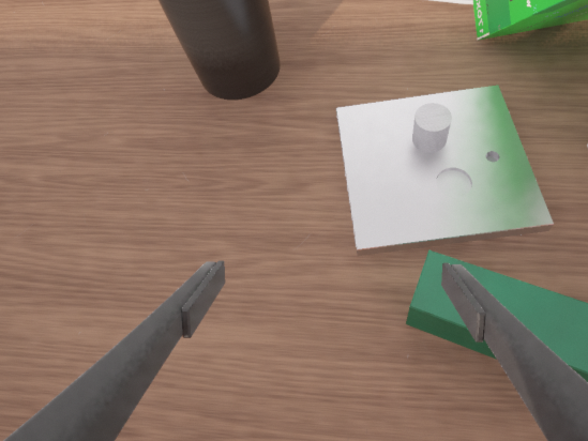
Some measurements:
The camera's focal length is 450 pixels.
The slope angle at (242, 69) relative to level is 88 deg.
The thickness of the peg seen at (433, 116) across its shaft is 2.6 centimetres.
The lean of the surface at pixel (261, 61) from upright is 2 deg.
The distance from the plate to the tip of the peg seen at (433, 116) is 2.6 centimetres.
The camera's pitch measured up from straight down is 28 deg.
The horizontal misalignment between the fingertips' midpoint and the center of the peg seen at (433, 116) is 17.0 centimetres.
